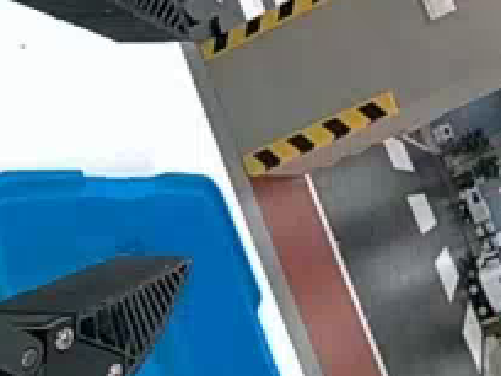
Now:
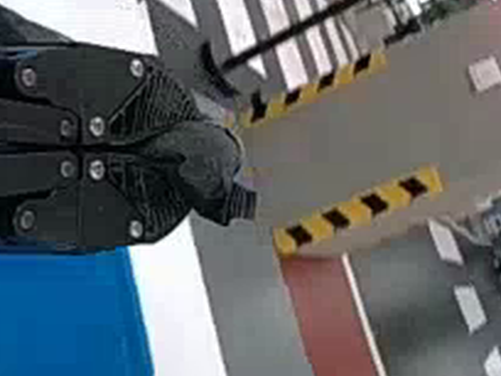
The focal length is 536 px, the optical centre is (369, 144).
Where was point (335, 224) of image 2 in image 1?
[301, 149]
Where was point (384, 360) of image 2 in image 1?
[347, 264]
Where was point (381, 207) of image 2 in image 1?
[344, 131]
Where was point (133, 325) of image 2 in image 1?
[244, 268]
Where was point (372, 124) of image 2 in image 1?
[332, 52]
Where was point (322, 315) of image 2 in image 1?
[291, 229]
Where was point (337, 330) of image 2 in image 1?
[305, 241]
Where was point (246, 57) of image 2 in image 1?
out of view
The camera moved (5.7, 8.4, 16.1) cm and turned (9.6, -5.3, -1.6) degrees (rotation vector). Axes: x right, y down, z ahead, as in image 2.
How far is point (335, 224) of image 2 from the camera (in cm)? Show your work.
Same point in image 1: (301, 149)
Lens distortion: small
Without the rotation = (301, 149) rotated by (-9.6, 5.3, 1.6) degrees = (349, 238)
Shift in x = 349 − 335 = 14 px
Pixels from centre = 349 − 369 = -20 px
Depth = (focal length × move right − pixels from centre × move ahead) ÷ shift = (536 × 5.7 − (-20) × 16.1) ÷ 14 = (3055.2 − (-322)) ÷ 14 = 3377.2 ÷ 14 = 241.2 cm
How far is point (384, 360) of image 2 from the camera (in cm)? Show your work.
Same point in image 1: (347, 264)
Lens distortion: small
Without the rotation = (347, 264) rotated by (-9.6, 5.3, 1.6) degrees = (392, 363)
Shift in x = 392 − 384 = 8 px, too small to triangulate
Estimated depth ≈ 326.6 cm
